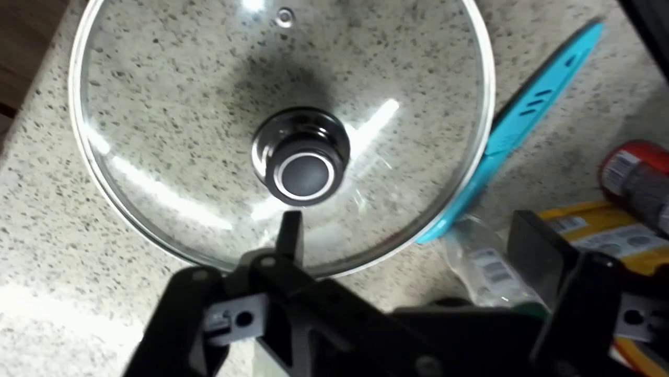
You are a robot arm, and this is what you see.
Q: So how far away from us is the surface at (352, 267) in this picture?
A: Roughly 13.0 inches.
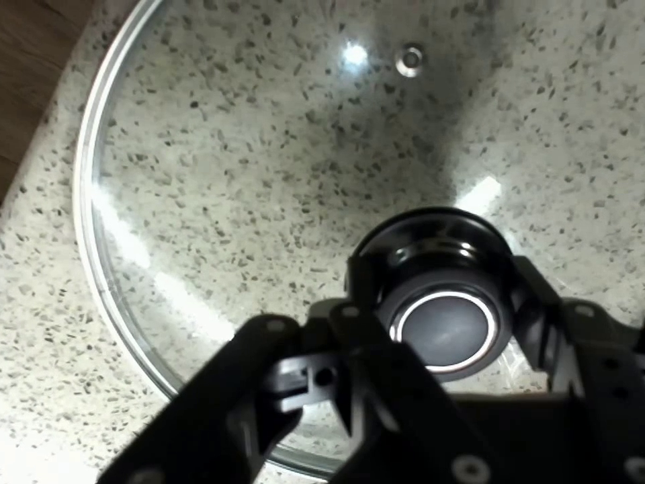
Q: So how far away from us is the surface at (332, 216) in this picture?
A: Roughly 8.1 inches.
